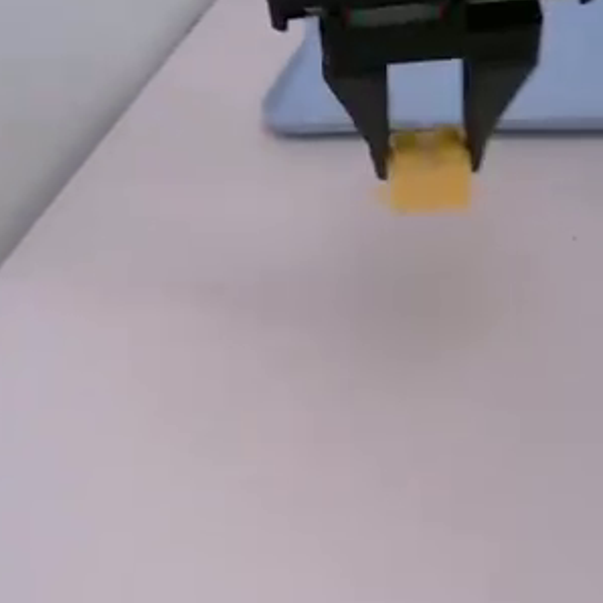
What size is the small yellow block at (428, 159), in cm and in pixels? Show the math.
True span ≈ 3.2 cm
Edges: (428, 130), (428, 211)
Span in pixels = 211 - 130 = 81 px
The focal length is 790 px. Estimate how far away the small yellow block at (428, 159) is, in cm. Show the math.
Distance from the camera = focal length · true span / span in pixels = 790 · 3.2 / 81 = 31.2 cm
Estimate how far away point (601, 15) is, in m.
0.576
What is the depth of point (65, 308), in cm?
49.7
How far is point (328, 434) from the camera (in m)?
0.382
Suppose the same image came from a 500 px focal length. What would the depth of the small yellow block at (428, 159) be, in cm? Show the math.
Distance from the camera = focal length · true span / span in pixels = 500 · 3.2 / 81 = 19.8 cm
